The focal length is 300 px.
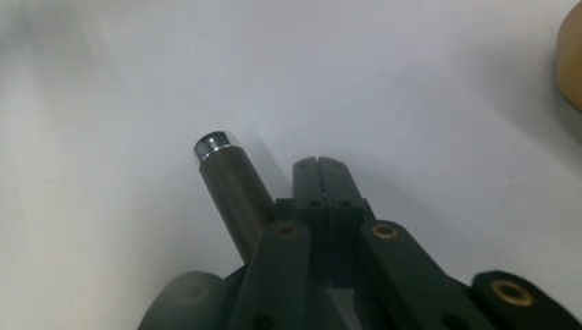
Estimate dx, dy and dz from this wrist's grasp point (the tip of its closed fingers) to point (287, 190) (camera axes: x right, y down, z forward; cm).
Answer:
(-1.0, 0.3, 0.0)

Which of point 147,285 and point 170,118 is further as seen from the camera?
point 170,118

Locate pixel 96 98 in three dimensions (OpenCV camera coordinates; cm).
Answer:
(-10.5, -3.6, 16.0)

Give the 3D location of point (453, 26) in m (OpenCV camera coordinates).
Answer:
(0.071, -0.060, 0.129)

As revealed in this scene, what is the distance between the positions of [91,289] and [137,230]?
0.028 m

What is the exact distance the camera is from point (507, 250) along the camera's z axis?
93 mm

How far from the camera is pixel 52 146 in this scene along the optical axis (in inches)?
6.03

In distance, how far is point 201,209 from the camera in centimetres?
12.1

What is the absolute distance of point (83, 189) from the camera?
13.8 centimetres

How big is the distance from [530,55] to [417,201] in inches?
2.96

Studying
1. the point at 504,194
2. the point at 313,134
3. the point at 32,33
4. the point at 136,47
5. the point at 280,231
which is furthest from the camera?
the point at 32,33

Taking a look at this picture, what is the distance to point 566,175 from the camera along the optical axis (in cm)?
9.8

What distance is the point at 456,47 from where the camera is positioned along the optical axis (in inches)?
4.91

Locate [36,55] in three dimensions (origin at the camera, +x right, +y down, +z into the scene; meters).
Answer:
(-0.160, -0.068, 0.187)

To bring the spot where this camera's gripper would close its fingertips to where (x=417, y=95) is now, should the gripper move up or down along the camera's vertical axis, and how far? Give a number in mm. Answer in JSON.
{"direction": "up", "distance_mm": 34}

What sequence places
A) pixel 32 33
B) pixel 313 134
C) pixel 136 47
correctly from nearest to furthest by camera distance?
pixel 313 134 < pixel 136 47 < pixel 32 33

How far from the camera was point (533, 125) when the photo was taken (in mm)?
106

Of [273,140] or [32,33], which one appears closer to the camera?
[273,140]

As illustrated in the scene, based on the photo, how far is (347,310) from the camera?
7.9 cm

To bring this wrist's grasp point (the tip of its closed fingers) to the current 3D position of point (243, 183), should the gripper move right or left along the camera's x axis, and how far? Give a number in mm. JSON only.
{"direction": "left", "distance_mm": 23}

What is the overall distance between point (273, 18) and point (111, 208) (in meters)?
0.121

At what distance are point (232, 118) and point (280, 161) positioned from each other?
3.3 cm

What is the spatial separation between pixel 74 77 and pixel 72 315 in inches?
5.05

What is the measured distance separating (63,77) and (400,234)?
20.1 cm

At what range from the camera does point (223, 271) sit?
4.32 inches

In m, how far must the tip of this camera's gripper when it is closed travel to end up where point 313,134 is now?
0.022

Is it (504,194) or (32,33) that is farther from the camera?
(32,33)
